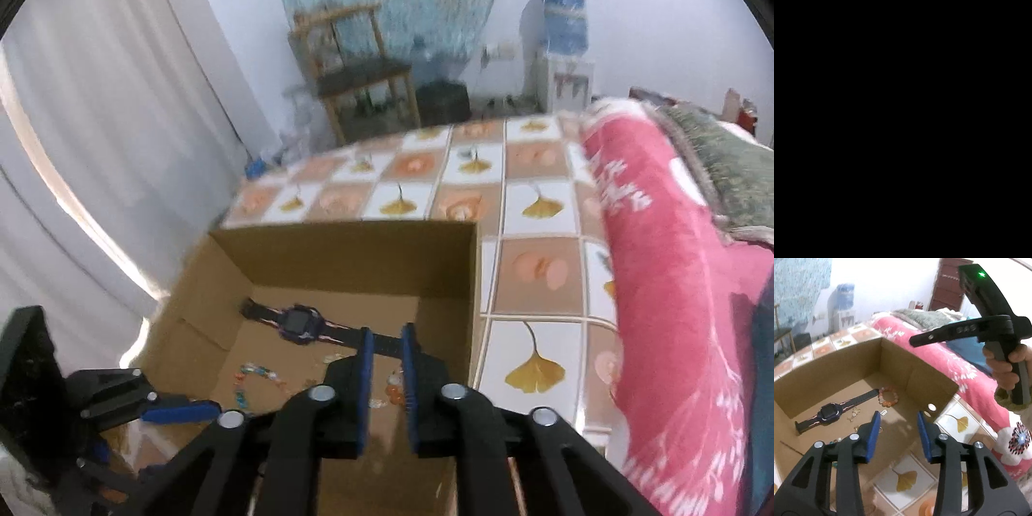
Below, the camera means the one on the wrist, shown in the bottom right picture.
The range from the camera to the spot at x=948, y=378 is 8.4 inches.
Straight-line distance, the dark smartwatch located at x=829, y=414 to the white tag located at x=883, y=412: 4.8 inches.
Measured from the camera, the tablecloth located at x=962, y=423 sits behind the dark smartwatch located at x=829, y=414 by 2.5 inches.
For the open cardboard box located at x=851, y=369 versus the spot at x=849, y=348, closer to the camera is the spot at x=849, y=348.
